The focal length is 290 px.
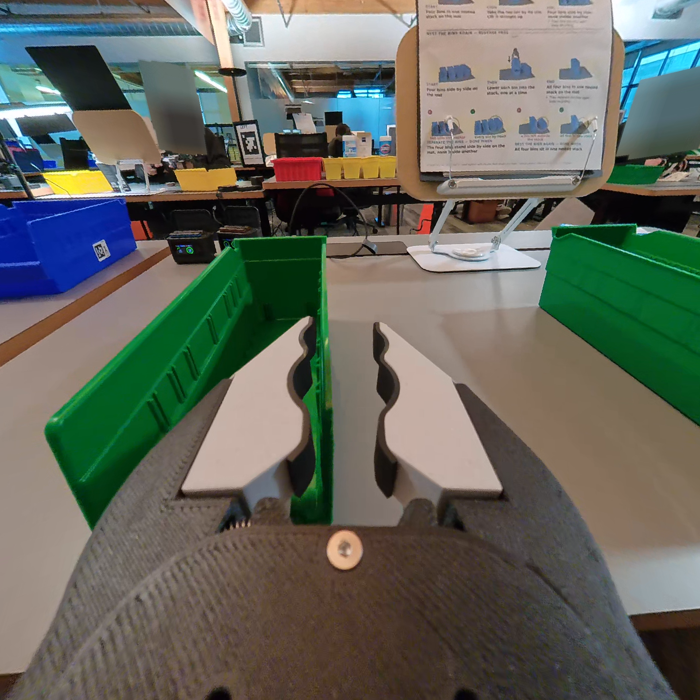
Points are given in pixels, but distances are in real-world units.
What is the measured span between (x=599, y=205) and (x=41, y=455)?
123.65 inches

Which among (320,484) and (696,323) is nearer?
(320,484)

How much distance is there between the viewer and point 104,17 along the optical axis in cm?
462.4

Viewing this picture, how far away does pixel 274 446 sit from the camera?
72mm

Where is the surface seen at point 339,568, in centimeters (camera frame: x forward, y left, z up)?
(4.8, 0.2, -3.6)

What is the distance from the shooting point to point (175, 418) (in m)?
0.176

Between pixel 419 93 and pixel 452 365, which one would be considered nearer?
pixel 452 365

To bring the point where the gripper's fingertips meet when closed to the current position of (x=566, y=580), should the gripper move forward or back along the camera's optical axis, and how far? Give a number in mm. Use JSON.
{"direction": "back", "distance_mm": 103}

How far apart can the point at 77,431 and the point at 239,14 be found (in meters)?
6.866

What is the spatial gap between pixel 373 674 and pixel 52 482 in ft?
0.870

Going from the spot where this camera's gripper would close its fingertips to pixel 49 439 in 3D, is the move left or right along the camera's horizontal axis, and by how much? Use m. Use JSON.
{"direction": "left", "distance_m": 0.107}

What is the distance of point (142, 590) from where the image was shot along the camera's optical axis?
0.151ft

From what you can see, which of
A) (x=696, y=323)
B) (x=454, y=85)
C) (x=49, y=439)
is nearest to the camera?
(x=49, y=439)

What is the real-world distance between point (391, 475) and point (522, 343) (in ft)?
1.059

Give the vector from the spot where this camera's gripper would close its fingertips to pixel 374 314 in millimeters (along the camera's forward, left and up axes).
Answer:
(246, -33, 34)

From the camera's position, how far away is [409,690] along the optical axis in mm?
37

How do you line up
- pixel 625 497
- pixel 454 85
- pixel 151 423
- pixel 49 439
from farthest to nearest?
1. pixel 454 85
2. pixel 625 497
3. pixel 151 423
4. pixel 49 439

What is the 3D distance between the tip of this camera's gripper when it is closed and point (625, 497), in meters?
0.208

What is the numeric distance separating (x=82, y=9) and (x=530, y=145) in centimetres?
784.3

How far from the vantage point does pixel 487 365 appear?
0.987 ft

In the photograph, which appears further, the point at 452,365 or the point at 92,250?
the point at 92,250

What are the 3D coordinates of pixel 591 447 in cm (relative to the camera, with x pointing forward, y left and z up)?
(21.6, -17.8, -7.2)

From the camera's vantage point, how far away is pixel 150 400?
0.155m

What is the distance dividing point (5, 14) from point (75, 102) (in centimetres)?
634.5

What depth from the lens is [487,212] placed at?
417.4 centimetres

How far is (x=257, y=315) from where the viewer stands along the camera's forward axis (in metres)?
0.360

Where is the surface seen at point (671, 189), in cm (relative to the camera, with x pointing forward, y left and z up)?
(176.6, -193.3, 96.8)
